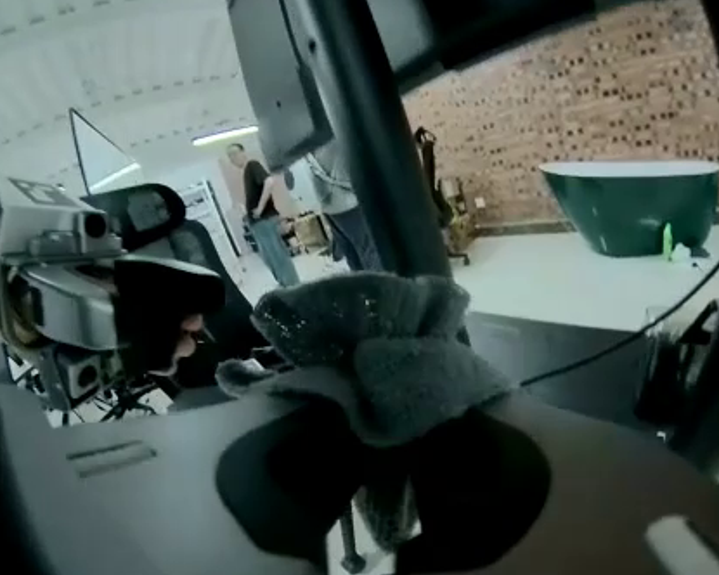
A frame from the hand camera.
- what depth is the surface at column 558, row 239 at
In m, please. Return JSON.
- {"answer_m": 1.858}
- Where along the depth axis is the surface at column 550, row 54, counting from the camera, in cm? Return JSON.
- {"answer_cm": 120.4}
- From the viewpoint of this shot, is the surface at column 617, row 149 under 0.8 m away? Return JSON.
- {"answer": false}
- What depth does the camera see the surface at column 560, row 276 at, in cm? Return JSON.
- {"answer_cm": 150.1}
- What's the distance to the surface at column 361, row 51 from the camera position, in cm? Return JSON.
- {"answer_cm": 11.6}
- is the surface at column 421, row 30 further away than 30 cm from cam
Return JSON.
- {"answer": false}
